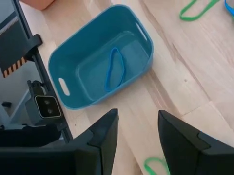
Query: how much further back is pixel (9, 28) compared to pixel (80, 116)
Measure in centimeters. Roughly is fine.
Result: 141
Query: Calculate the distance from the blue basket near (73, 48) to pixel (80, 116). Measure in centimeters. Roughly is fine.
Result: 12
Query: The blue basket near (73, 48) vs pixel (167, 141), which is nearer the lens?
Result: pixel (167, 141)
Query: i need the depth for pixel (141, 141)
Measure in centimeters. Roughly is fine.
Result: 24
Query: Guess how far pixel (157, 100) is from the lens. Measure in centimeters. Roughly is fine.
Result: 24
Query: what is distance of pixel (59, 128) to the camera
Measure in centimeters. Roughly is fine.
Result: 30
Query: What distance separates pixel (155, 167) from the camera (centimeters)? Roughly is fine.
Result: 23
